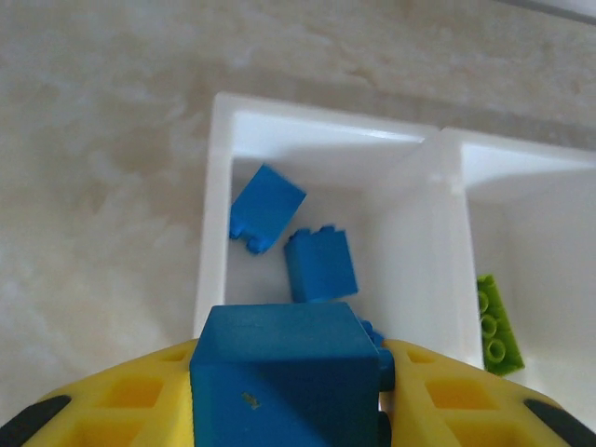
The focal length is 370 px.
> How does the blue lego located at <264, 209> compare with the blue brick located at <286, 374> in distance from the camera? Answer farther or closer.
farther
> With the camera as the reference point, is the blue brick located at <286, 374> farther or closer than the white bin located at <438, 209>?
closer
> Where is the blue lego located at <264, 209> relative to the white bin located at <438, 209> in the image, left or right?
left
> The blue brick located at <286, 374> is where the white bin located at <438, 209> has to end up. Which way does it move, left or right?
left
> Would the blue lego located at <264, 209> be narrow enough for fingers opened to 0.076m? Return a boolean.
true
> To reach the blue brick located at <286, 374> in this image, which way should the blue lego located at <264, 209> go vertically?
down
> In the displayed image, does the white bin located at <438, 209> lie down or up relative to the blue brick located at <286, 374>?
up
